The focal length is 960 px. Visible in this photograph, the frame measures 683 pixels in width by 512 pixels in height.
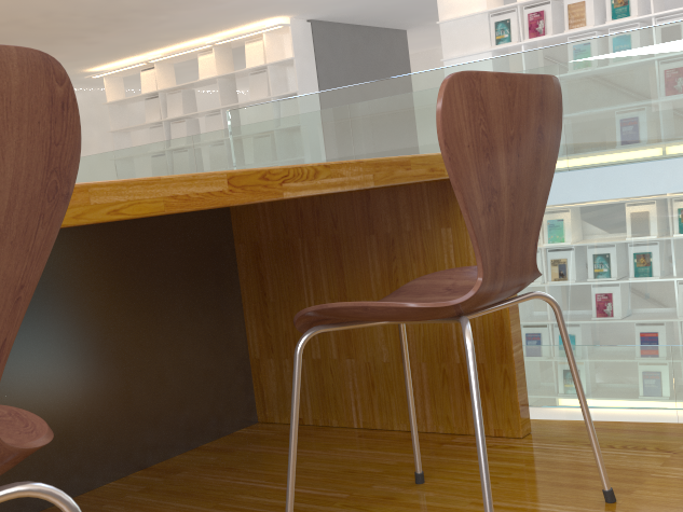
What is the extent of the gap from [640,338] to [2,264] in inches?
62.0

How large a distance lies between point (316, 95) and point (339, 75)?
26.5 feet

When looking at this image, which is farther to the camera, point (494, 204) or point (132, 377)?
point (132, 377)

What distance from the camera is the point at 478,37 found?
27.8 feet

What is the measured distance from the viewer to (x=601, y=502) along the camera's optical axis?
158 cm

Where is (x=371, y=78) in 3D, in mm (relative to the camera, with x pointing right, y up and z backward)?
(330, 1972, -10746)

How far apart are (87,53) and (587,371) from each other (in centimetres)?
896

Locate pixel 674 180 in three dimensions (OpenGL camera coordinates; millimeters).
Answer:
(653, 147, -1926)

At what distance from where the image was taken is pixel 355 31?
1054cm

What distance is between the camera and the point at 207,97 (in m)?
14.6

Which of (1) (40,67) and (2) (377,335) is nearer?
(1) (40,67)

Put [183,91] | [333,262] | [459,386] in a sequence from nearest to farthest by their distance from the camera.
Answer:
[459,386], [333,262], [183,91]

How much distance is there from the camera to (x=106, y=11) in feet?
27.7

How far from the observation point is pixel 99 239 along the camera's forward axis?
2043mm

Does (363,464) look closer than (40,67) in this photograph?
No

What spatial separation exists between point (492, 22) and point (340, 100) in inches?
255

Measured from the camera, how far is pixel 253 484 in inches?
74.6

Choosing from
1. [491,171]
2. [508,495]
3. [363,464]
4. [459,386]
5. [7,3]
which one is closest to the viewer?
[491,171]

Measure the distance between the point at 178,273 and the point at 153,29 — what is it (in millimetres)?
7536

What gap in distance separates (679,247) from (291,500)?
0.97 meters

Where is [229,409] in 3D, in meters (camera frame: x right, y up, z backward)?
(-0.28, -0.38, -2.34)

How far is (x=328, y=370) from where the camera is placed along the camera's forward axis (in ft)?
7.47

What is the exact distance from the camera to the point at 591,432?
156 centimetres
